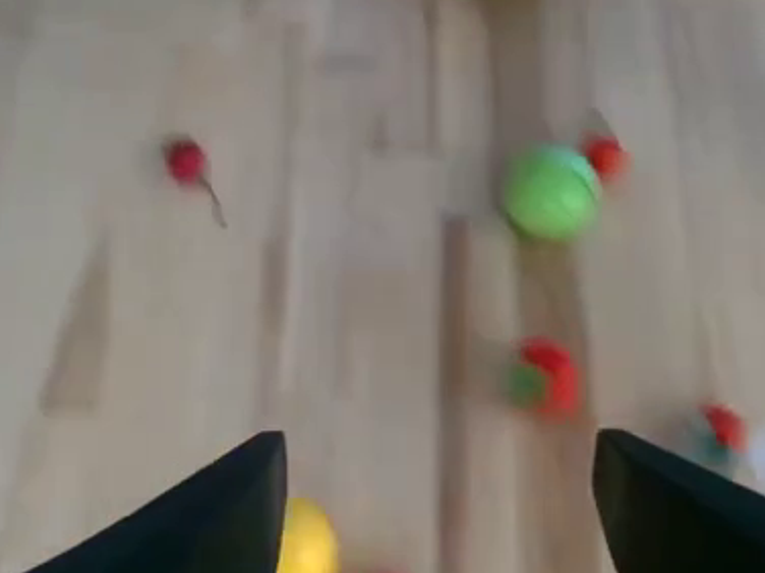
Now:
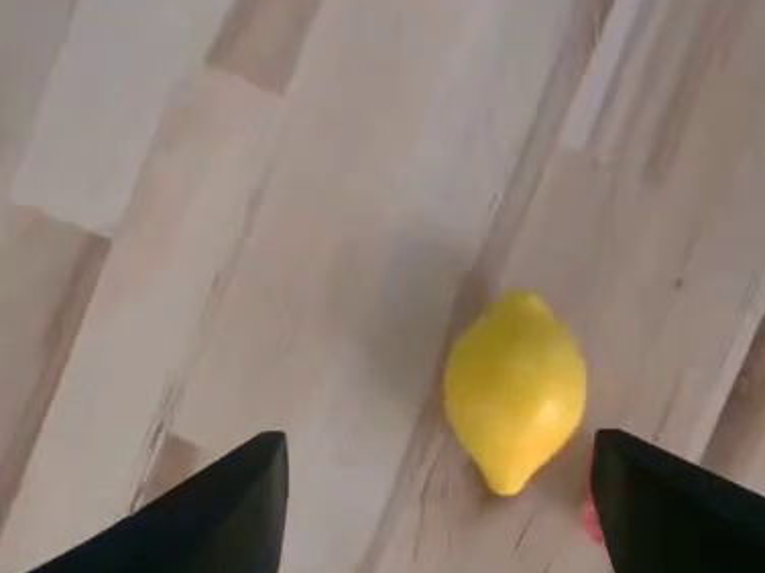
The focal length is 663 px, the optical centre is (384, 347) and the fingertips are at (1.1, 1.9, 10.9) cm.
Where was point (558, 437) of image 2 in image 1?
[326, 570]
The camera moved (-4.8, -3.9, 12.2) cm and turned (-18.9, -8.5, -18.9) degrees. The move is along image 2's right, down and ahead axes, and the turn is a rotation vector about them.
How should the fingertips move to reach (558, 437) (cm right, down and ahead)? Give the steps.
Match in image 1: (326, 570)
Lens distortion: small
With the camera's turn undone = (326, 570) rotated by (18.9, 8.5, 18.9) degrees = (394, 333)
Shift in x = 394 - 558 = -164 px
Pixels from centre = 394 - 384 = 10 px
Depth = (focal length × move right - pixels from centre × move ahead) / shift = (663 × (-4.8) - 10 × 12.2) / (-164) = (-3182.4 - 122) / (-164) = -3304.4 / (-164) = 20.1 cm
Right of the camera = (x - centre x) × depth / focal length = (558 - 384) × 20.1 / 663 = 5.3 cm
Down from the camera = (y - centre y) × depth / focal length = (437 - 347) × 20.1 / 663 = 2.7 cm
From the fingertips = (right, down, depth) - fingertips = (5.3, 2.7, 20.1) - (1.1, 1.9, 10.9) = (4.2, 0.8, 9.2) cm
Between the fingers? no
